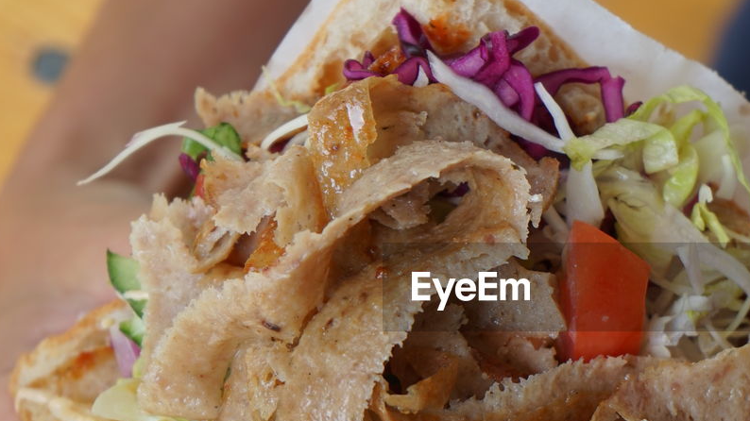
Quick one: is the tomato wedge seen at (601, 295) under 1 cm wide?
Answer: no
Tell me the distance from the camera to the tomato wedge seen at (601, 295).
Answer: Estimated at 31.2 cm.
